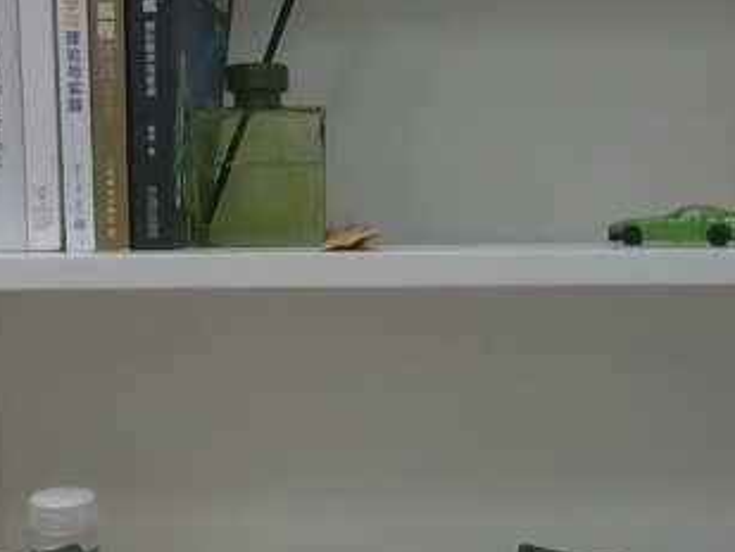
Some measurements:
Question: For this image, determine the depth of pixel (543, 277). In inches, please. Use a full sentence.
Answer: The range from the camera to pixel (543, 277) is 20.2 inches.

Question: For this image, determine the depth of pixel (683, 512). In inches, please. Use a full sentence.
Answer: The range from the camera to pixel (683, 512) is 30.9 inches.

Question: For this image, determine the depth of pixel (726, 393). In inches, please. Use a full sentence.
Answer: The range from the camera to pixel (726, 393) is 30.8 inches.

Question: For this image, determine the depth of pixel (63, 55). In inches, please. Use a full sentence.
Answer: The range from the camera to pixel (63, 55) is 20.7 inches.

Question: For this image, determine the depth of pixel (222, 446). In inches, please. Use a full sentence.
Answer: The range from the camera to pixel (222, 446) is 29.0 inches.

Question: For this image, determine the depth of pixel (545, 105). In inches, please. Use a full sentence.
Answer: The range from the camera to pixel (545, 105) is 29.6 inches.

